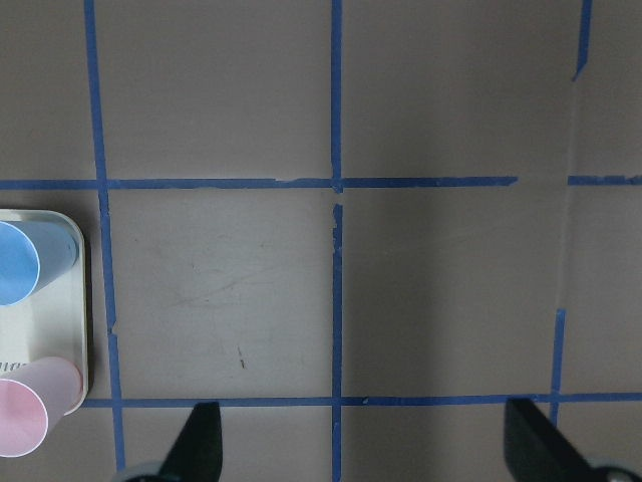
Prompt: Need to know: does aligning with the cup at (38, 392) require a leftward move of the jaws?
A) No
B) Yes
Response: B)

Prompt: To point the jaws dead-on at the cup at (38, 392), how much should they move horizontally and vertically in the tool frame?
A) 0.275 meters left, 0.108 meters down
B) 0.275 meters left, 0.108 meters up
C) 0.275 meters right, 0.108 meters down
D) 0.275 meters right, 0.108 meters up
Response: A)

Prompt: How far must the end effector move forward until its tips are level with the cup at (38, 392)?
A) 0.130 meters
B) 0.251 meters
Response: B)

